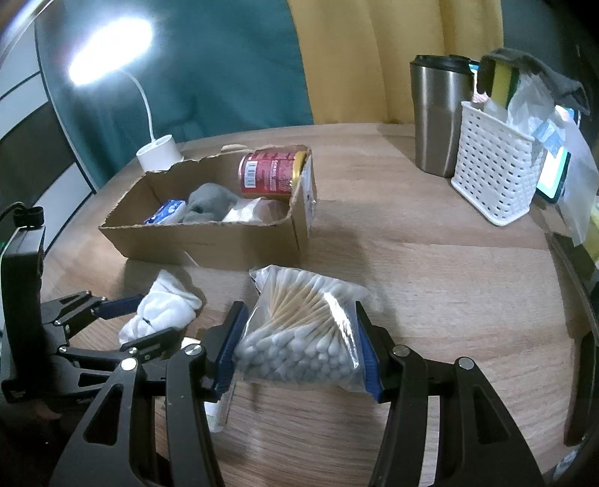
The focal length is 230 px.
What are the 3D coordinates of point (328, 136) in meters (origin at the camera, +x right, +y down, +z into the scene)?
(0.063, -0.210, 0.403)

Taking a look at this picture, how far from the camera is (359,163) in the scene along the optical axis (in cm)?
31.9

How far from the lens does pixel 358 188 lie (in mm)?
277

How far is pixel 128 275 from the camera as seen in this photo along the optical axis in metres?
0.247

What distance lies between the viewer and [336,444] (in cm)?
10.9

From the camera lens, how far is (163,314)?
0.169 metres

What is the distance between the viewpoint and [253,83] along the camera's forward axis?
40.3cm

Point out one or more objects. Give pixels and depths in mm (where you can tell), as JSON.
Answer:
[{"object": "steel tumbler", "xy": [436, 116], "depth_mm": 211}, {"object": "sock", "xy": [164, 311], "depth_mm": 171}, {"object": "white basket", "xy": [493, 175]}]

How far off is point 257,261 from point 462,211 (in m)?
0.235

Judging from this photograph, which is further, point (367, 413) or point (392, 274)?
point (392, 274)

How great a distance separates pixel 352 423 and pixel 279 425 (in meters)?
0.049

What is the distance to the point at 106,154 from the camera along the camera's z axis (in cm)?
52.5

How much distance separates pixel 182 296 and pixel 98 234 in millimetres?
335

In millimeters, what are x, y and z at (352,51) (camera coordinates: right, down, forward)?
(105, -359, 301)

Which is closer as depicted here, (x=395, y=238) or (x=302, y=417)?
(x=302, y=417)

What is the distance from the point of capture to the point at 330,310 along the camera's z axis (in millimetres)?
114

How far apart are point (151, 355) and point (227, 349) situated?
110 mm

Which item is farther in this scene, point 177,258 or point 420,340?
point 177,258
